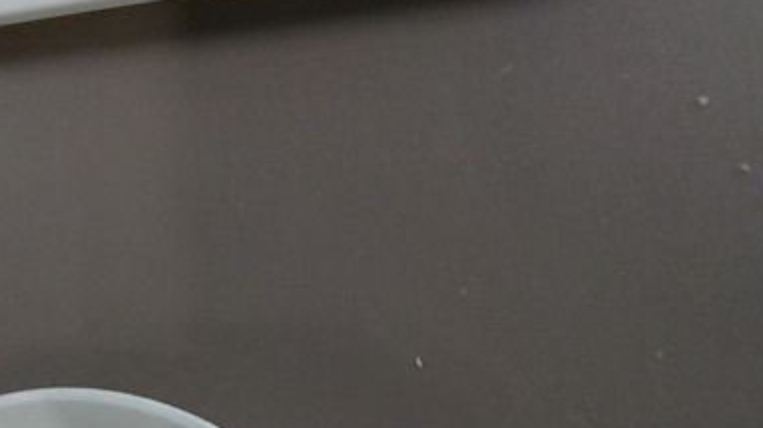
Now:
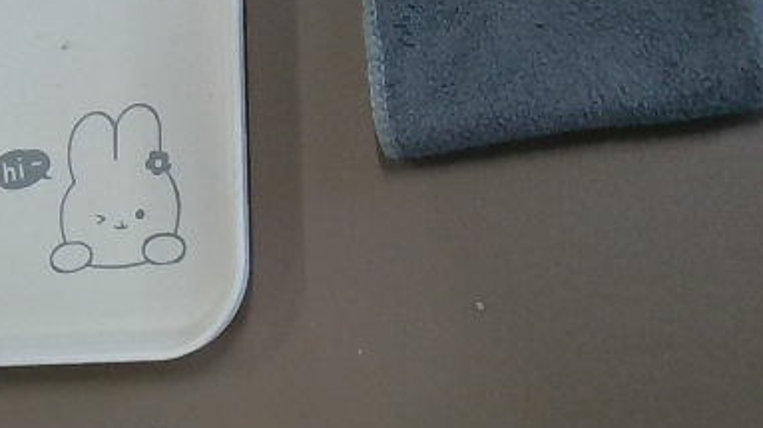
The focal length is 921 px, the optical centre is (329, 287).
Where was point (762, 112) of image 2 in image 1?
out of view
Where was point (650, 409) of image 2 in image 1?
out of view
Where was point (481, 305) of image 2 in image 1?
out of view
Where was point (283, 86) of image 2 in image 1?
out of view
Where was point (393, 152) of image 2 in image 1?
out of view
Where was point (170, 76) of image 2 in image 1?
out of view
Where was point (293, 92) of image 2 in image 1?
out of view
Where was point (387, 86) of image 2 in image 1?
out of view
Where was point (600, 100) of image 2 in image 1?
out of view
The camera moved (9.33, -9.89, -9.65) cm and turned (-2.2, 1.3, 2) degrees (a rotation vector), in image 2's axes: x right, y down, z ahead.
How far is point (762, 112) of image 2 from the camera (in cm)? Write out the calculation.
In image 1: out of view, so can't triangulate
Depth ≈ 28.2 cm
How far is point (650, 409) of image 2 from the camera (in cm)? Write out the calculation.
In image 1: out of view, so can't triangulate
Depth ≈ 28.6 cm
